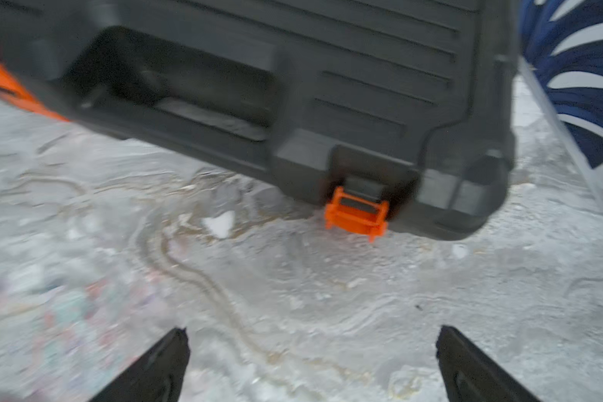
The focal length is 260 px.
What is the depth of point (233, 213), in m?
0.196
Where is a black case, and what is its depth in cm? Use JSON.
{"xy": [309, 79], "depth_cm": 13.6}
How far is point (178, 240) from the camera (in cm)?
18.6
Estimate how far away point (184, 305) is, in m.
0.174
